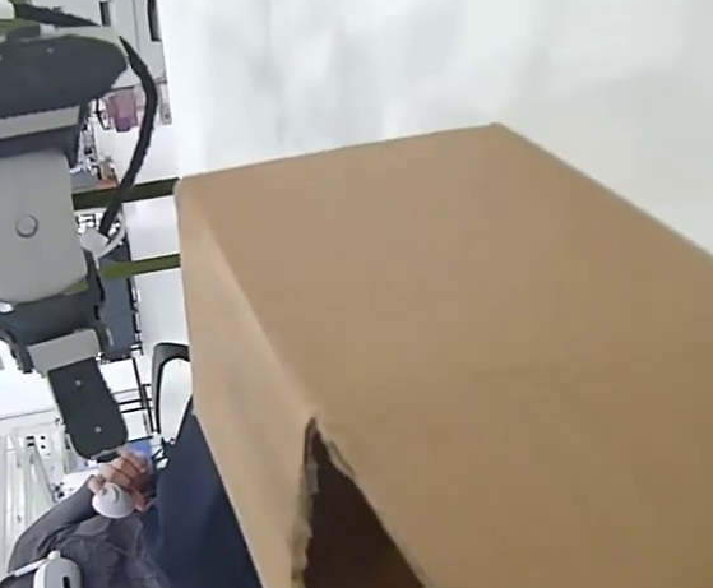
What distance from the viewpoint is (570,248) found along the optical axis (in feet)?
0.387

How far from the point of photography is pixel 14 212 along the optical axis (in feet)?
0.645

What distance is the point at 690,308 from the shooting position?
0.355ft

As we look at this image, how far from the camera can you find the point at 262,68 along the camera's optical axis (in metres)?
0.309

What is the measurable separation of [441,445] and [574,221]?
64 millimetres

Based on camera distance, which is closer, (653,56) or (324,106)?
(653,56)

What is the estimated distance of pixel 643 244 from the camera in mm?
121

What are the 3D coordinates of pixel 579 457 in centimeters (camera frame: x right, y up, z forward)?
(2.7, -2.0, 8.0)

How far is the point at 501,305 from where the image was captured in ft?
0.335

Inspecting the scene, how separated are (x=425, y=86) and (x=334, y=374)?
0.128 m

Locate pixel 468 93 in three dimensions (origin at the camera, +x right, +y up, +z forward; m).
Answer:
(0.027, 0.052, 0.173)

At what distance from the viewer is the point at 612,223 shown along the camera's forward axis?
0.126 meters

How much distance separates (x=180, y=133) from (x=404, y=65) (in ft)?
1.277

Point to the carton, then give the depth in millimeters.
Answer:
[503,346], 94 millimeters

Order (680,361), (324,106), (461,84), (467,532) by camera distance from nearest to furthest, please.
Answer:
(467,532), (680,361), (461,84), (324,106)

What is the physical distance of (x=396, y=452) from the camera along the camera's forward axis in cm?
7.7

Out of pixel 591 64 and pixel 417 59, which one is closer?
pixel 591 64

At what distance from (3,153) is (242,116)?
19.2 centimetres
